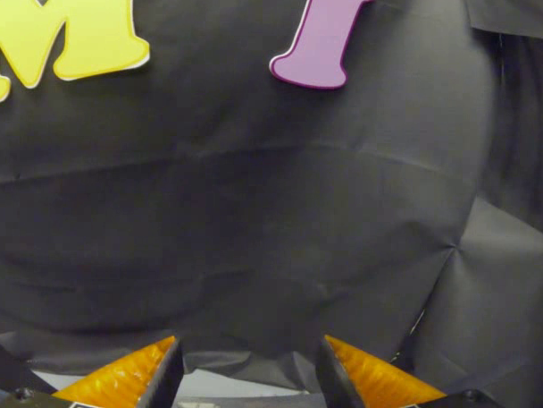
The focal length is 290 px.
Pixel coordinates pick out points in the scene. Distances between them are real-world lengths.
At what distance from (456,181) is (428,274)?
23.6 cm

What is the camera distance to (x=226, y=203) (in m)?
0.498

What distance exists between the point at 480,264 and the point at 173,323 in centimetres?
74.5

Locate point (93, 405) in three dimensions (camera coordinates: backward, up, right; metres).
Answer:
(-0.060, -0.078, -0.062)

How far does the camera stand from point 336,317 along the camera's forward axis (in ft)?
2.115

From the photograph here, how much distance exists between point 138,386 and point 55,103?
0.441 m

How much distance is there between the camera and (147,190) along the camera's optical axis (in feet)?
1.458

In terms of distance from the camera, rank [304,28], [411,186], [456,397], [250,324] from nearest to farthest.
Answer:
[456,397] < [304,28] < [411,186] < [250,324]

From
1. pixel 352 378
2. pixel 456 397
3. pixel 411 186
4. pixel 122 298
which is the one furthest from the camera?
pixel 122 298

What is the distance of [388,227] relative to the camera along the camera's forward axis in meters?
0.525

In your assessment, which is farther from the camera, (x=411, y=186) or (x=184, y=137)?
(x=411, y=186)

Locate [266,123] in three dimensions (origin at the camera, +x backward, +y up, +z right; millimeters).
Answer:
(-432, 143, -6)

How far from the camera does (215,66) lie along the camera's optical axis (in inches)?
14.13

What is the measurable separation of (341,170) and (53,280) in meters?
0.676

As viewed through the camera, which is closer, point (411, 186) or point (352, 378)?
point (352, 378)

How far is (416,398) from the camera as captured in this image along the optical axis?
7.3 centimetres

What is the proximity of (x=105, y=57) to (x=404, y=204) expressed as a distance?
561 millimetres

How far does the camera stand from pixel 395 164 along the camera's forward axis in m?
0.472

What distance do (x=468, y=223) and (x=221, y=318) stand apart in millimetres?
640

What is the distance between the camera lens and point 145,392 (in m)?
0.077

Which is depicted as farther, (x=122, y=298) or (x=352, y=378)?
(x=122, y=298)

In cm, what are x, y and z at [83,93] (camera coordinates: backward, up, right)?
(-32.2, 19.4, -26.6)

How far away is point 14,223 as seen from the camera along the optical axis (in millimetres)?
394
